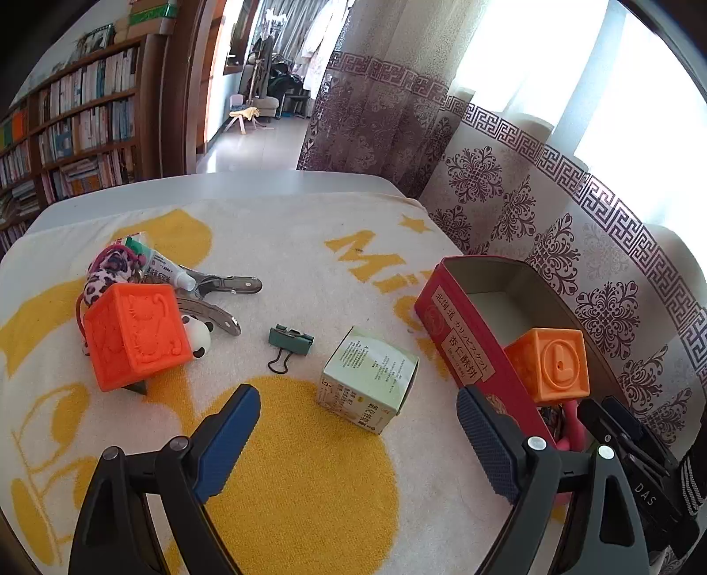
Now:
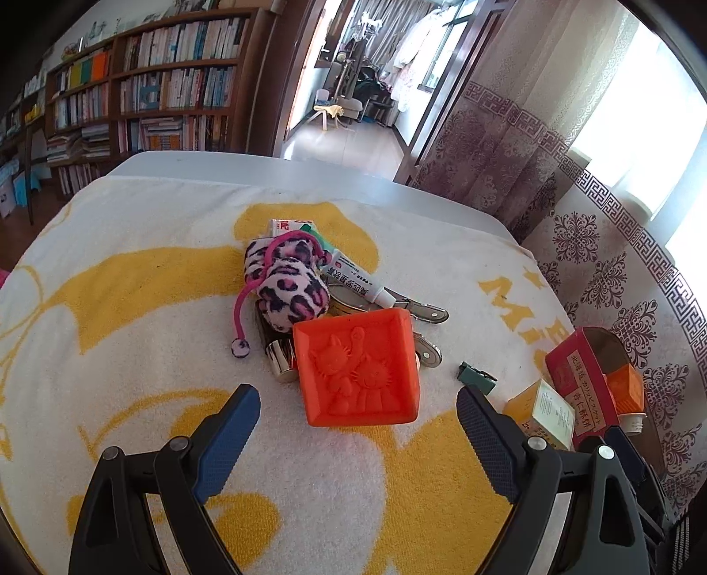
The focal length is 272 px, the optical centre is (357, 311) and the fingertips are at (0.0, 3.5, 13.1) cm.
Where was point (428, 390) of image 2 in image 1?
[234, 359]
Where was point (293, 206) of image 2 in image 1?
[149, 222]
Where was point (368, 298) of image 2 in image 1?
[173, 284]
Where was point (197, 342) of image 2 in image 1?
[68, 351]
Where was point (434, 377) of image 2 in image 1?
[242, 345]
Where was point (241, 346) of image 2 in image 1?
[86, 346]
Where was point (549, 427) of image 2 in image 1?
[355, 383]
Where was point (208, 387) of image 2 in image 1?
[72, 382]
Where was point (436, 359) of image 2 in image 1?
[235, 328]
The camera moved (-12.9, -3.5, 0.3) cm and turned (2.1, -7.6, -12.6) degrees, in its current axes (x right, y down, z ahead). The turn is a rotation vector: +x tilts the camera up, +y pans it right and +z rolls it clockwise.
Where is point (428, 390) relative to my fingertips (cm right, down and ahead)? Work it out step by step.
In image 1: (234, 359)
Lens distortion: too large to triangulate
Depth ≈ 19.5 cm
Right of the camera ≈ 5.4 cm
Down from the camera ≈ 6.0 cm
Offset = (right, down, depth) - fingertips = (5.4, 6.0, 19.5) - (0.0, 3.5, 13.1) = (5.4, 2.5, 6.4) cm
Between the fingers? no
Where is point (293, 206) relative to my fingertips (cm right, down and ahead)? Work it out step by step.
In image 1: (149, 222)
Lens distortion: too large to triangulate
Depth ≈ 29.9 cm
Right of the camera ≈ -7.6 cm
Down from the camera ≈ -12.4 cm
Offset = (right, down, depth) - fingertips = (-7.6, -12.4, 29.9) - (0.0, 3.5, 13.1) = (-7.6, -15.9, 16.8) cm
Between the fingers? no
